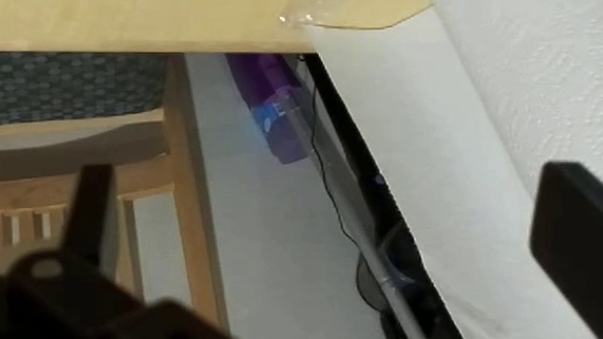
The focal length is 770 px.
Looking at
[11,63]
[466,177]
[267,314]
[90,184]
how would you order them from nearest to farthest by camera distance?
[90,184] < [466,177] < [11,63] < [267,314]

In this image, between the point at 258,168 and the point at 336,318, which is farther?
the point at 258,168

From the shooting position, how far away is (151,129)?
1239mm

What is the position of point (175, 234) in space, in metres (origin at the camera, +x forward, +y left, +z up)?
(1.207, 0.198, -0.103)

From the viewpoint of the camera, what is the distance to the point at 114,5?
526 mm

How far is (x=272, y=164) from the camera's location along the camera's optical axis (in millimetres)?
1393

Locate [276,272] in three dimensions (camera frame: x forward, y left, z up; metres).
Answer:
(1.267, 0.044, -0.166)

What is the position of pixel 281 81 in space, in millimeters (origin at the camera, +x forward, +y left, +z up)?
(1388, 38, 157)

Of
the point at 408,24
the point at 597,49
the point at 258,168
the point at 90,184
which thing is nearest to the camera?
the point at 90,184

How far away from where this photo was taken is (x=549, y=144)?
456 mm

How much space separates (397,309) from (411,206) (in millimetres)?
738

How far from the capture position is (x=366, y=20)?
0.612 meters

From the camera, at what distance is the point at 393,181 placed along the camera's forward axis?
1.671 feet

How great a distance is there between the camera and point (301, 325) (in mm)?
1231

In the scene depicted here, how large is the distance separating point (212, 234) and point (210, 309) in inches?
5.85

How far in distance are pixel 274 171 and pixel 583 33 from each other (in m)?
0.953

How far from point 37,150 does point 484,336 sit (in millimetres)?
900

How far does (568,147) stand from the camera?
44.6 centimetres

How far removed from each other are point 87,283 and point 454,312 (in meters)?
0.376

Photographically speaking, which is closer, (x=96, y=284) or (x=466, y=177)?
(x=96, y=284)

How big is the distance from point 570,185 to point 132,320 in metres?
0.096

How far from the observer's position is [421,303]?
1210mm

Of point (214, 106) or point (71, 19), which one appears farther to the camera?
point (214, 106)
